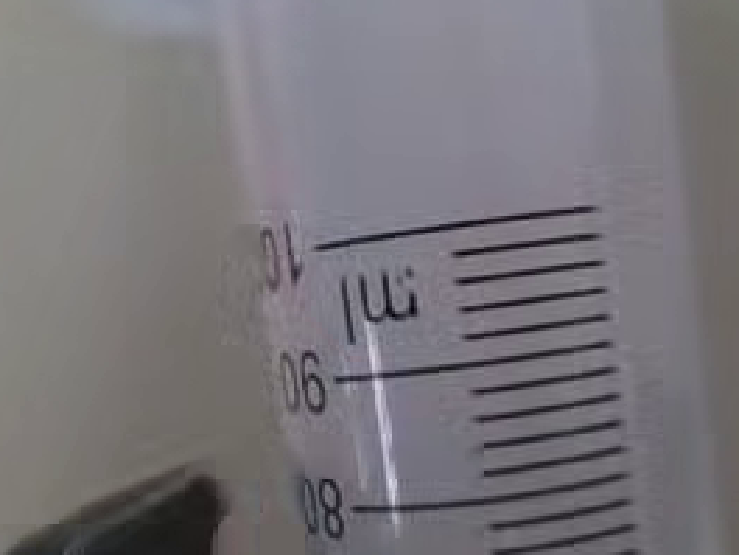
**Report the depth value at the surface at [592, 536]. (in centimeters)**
7.8 cm.

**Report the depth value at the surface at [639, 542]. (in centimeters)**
7.9 cm.

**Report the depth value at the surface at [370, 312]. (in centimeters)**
8.3 cm.

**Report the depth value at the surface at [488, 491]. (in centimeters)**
7.8 cm.

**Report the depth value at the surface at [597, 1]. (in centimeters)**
8.7 cm.

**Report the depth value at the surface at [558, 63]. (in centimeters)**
8.4 cm.

